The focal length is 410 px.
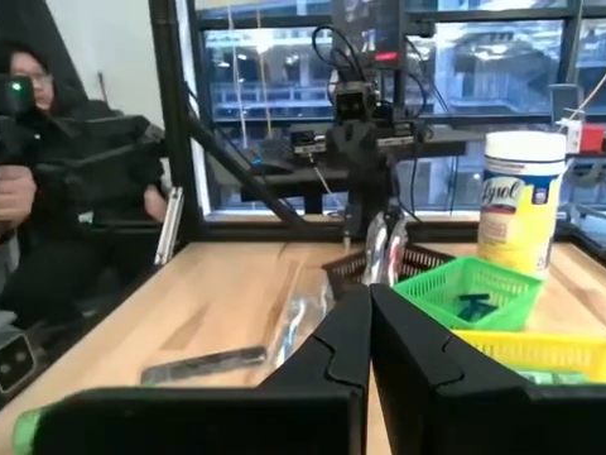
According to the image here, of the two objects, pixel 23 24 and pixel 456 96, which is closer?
pixel 23 24

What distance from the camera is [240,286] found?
2.078 feet

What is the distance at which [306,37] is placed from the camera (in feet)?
11.053

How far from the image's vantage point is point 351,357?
0.065m

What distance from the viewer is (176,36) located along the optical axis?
729mm

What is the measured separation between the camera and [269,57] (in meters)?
3.455

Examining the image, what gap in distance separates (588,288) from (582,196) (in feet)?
10.996

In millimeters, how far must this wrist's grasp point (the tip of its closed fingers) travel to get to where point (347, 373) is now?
50

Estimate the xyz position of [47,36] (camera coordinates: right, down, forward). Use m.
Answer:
(-1.665, -1.251, 2.792)

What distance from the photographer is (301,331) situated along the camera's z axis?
0.485 m

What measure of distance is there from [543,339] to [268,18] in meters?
3.550

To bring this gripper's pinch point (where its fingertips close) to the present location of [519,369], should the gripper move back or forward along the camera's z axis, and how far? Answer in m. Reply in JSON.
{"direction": "forward", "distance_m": 0.252}

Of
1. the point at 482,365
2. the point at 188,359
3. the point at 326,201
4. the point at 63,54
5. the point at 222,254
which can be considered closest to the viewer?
the point at 482,365

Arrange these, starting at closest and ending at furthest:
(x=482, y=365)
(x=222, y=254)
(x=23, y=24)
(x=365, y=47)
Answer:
(x=482, y=365)
(x=222, y=254)
(x=365, y=47)
(x=23, y=24)

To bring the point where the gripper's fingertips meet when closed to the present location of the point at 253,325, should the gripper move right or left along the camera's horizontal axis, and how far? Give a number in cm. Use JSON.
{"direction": "left", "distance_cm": 8.1}

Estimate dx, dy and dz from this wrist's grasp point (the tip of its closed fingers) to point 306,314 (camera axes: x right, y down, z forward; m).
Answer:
(-0.014, 0.091, 0.413)

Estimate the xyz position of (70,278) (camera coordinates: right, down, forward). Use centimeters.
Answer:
(-75.3, 16.6, 138.4)

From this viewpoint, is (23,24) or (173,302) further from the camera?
(23,24)

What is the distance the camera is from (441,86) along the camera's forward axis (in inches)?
135.09

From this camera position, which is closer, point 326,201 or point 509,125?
point 326,201

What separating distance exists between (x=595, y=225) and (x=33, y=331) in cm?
383.6

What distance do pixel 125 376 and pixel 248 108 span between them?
339.5cm

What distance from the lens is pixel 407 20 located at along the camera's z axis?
1.143 metres

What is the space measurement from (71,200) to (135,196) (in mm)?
872

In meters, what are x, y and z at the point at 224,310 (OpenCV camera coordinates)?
(-0.106, 0.113, 0.567)

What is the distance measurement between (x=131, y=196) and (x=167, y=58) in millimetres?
1056

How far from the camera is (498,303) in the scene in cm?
51.0
